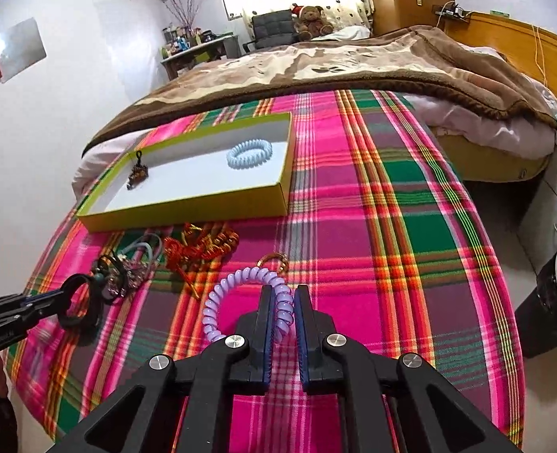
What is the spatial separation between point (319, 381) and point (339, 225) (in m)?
0.137

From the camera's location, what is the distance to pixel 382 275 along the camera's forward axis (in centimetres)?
15.0

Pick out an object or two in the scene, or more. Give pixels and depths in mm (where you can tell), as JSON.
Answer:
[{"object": "small gold ring", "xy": [272, 261]}, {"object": "black bangle", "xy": [81, 303]}, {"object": "yellow-green box", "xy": [188, 207], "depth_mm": 206}, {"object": "lilac coil bracelet", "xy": [224, 299]}, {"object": "pale blue coil bracelet", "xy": [249, 152]}, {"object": "red-gold ornament", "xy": [200, 247], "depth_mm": 190}]

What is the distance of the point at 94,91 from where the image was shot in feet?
3.983

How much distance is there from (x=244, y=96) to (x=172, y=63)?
228.4 centimetres

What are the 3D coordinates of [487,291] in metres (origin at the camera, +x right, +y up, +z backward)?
(0.143, -0.043, -0.118)

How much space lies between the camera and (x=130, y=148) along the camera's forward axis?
45.0 cm

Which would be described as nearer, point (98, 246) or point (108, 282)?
point (108, 282)

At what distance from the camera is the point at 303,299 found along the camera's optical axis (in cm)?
10.5

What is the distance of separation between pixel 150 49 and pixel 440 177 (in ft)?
8.879

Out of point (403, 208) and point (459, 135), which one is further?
point (459, 135)

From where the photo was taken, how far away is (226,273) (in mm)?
178

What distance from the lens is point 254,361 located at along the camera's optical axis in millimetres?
70

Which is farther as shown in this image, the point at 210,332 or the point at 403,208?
the point at 403,208

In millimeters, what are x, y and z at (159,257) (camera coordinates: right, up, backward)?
(-110, -28, -205)

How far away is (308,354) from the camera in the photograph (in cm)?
7.3

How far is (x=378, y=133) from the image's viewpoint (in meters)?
0.269

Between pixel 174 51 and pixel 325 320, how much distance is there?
2862 mm
